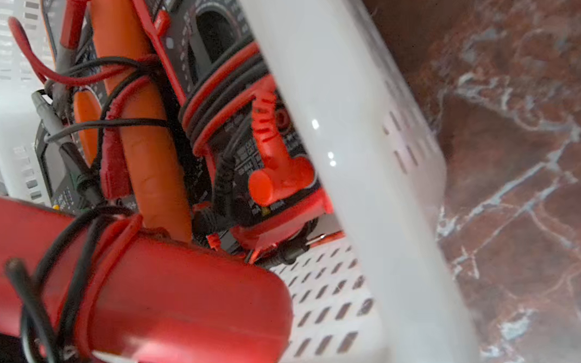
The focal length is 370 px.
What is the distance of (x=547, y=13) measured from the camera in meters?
0.120

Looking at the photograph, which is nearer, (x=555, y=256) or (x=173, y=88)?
(x=555, y=256)

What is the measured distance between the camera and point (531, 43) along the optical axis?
0.410 feet

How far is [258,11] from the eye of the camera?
0.194ft

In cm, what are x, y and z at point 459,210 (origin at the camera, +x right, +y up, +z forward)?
(6.9, -1.1, 15.6)

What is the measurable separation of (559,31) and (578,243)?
66 mm

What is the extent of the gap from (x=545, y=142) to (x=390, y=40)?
0.067 meters

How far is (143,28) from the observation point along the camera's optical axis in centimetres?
17.6

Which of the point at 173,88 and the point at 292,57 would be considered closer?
the point at 292,57

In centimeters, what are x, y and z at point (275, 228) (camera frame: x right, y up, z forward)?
(-0.7, -1.6, 13.8)

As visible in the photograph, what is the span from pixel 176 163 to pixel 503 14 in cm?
14.5

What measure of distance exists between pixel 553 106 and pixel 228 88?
10.8 centimetres

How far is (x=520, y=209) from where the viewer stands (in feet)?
0.462

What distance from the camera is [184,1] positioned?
14.6 cm

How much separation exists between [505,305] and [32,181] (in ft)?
1.181

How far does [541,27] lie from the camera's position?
4.81 inches

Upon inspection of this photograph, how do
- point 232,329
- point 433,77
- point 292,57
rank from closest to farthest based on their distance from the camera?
point 292,57 < point 232,329 < point 433,77

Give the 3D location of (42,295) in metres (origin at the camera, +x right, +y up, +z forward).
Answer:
(-0.060, -0.025, 0.085)

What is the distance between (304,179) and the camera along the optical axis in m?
0.115

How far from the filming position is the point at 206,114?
0.436 feet

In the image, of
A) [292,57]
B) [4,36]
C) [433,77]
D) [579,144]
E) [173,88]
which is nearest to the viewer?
[292,57]

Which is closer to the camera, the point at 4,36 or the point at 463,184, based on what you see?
the point at 463,184
